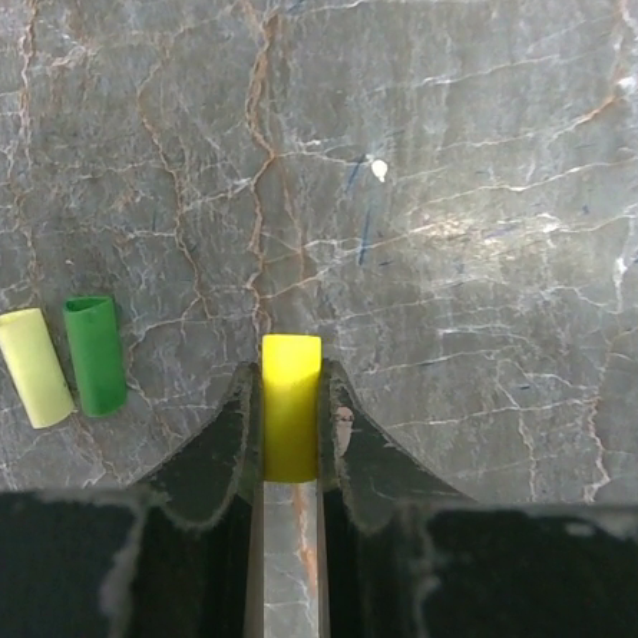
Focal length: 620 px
- the pale yellow cap near (20, 327) along-axis offset from the jaw tips: 0.015 m.
- the pale yellow cap near (20, 327) L/R of the fingertips: Left.
